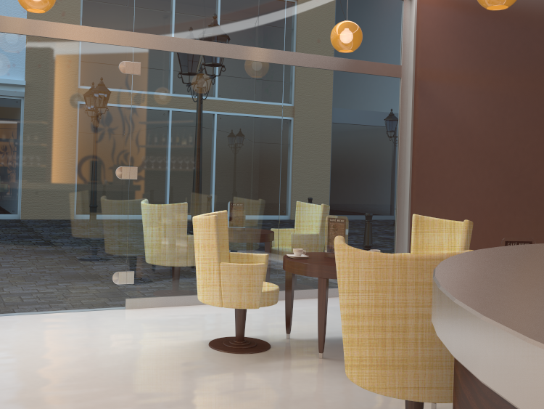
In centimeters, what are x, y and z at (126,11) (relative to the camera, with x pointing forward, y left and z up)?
(596, 138, 183)

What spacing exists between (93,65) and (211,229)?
2267 millimetres

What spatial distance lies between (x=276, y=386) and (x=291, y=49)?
391 cm

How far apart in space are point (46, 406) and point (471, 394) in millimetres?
2929

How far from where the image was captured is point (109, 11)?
5888 mm

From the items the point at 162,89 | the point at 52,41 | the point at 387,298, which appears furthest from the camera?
the point at 162,89

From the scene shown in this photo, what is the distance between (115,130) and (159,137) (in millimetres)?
441

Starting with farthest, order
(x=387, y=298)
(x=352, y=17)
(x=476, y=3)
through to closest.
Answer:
(x=352, y=17), (x=476, y=3), (x=387, y=298)

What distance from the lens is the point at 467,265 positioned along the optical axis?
1.59m

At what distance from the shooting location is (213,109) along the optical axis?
643cm

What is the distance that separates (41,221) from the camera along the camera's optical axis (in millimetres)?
5709

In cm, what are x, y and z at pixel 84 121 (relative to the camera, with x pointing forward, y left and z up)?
(584, 173, 76)

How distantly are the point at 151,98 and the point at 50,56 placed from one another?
101 cm

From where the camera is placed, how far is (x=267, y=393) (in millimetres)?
3934

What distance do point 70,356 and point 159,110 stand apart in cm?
261

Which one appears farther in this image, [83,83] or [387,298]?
[83,83]

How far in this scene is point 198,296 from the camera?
16.1ft

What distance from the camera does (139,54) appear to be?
605cm

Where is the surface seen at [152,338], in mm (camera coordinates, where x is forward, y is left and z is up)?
(5072, 942, -1057)

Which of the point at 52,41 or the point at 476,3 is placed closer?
the point at 52,41

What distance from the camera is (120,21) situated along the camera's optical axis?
5943mm

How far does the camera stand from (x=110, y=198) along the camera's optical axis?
5.99m

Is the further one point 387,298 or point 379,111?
point 379,111
